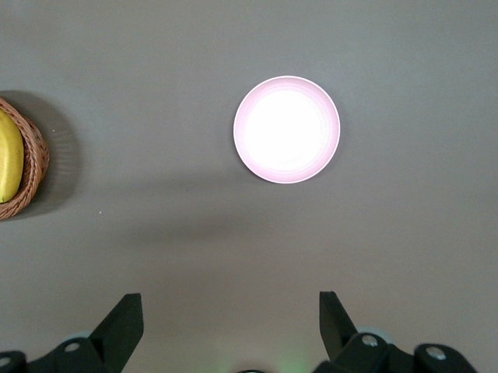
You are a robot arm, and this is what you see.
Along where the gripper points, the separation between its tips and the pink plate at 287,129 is 421 mm.
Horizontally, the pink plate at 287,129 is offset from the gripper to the right.
